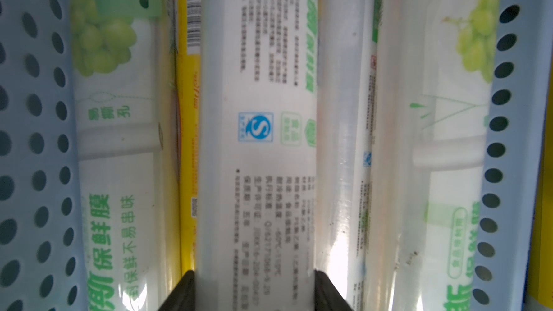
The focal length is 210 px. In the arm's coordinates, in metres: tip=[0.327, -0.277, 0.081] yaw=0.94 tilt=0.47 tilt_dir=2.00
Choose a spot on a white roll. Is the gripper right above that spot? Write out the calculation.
White roll: at (256, 147)
Spot straight below the gripper: (256, 283)
Gap right in the picture: about -0.005 m
Gap up in the picture: about 0.058 m
Picture right, in the arm's axes = (cos(yaw), sin(yaw)) = (cos(0.94), sin(0.94)) = (0.590, 0.808)
Picture up, in the arm's axes = (-sin(yaw), cos(yaw)) = (-0.808, 0.590)
Move = gap right * picture right + gap up * picture up = -0.005 * (0.590, 0.808) + 0.058 * (-0.808, 0.590) = (-0.050, 0.030) m
Target = tip + move = (0.327, -0.277) + (-0.050, 0.030) = (0.277, -0.247) m
Length of the move = sqrt((-0.050)^2 + 0.030^2) = 0.058 m
Lined up (within 0.02 m)? 0.058 >= 0.02, so no
